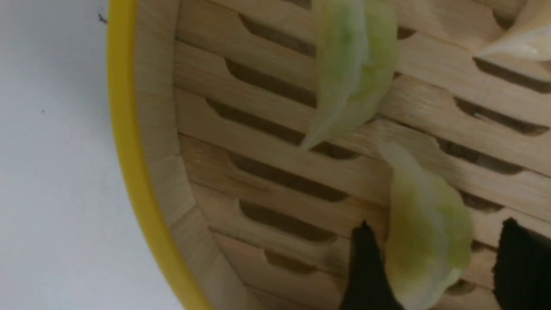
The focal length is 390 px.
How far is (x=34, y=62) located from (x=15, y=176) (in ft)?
0.167

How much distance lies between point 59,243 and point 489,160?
17.8 cm

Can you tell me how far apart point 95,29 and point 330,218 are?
12.5 cm

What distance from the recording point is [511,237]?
10.1 cm

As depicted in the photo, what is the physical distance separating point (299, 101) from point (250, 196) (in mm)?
37

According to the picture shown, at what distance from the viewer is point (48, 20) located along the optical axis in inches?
6.54

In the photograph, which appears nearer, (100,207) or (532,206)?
(532,206)

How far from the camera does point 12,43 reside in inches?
6.61

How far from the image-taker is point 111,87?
0.338ft

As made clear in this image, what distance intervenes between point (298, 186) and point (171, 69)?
0.191ft

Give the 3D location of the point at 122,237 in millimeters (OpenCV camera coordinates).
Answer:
(-72, 33, 174)

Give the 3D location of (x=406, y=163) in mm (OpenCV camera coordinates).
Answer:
(40, 0, 128)

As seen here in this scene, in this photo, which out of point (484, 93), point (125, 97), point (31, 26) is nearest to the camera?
point (125, 97)

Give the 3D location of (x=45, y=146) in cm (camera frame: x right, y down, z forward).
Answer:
(-10.4, -0.7, 17.2)

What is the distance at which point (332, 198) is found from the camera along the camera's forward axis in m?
0.134

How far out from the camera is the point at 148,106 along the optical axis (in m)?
0.114

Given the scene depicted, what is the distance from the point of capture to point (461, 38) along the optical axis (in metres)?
0.126

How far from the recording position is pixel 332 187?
0.439 feet

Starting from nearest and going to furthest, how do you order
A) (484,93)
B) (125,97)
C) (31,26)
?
(125,97), (484,93), (31,26)

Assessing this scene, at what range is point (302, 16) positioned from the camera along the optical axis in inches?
5.04

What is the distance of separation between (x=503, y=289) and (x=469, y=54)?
72 millimetres

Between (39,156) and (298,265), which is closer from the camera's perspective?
(298,265)
